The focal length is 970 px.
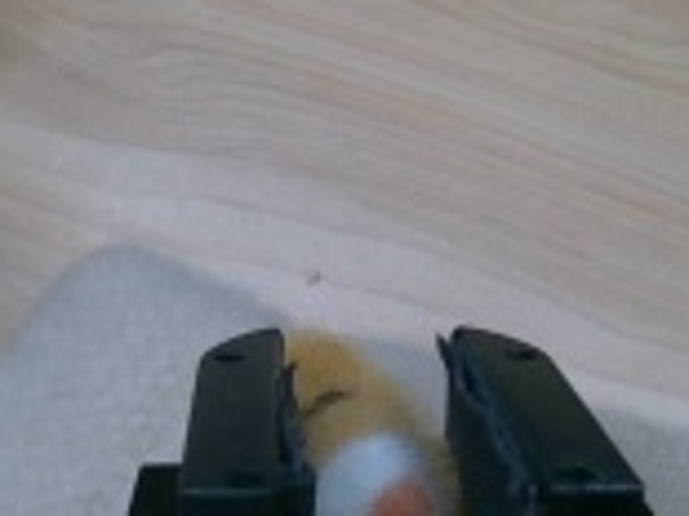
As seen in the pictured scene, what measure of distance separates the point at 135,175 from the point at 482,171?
9.1cm

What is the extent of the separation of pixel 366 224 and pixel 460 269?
2.6 centimetres

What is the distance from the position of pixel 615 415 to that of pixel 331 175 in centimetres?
9.4

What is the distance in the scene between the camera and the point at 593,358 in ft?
0.725

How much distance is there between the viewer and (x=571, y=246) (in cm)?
23.9

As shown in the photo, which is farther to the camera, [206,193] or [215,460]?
[206,193]

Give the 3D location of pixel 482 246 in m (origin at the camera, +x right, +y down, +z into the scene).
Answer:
(0.033, -0.002, 0.240)

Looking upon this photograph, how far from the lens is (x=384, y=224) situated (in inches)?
9.62

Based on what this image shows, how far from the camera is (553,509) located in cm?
7.4

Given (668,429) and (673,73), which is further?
(673,73)

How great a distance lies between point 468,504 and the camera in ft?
0.294

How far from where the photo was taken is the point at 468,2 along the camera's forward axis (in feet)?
0.953

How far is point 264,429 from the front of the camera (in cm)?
8.7

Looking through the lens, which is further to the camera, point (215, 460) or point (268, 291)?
point (268, 291)

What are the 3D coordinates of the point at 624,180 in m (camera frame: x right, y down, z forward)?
(0.070, -0.019, 0.250)

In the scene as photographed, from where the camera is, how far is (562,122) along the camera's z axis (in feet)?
0.860

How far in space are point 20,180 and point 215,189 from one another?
0.176ft
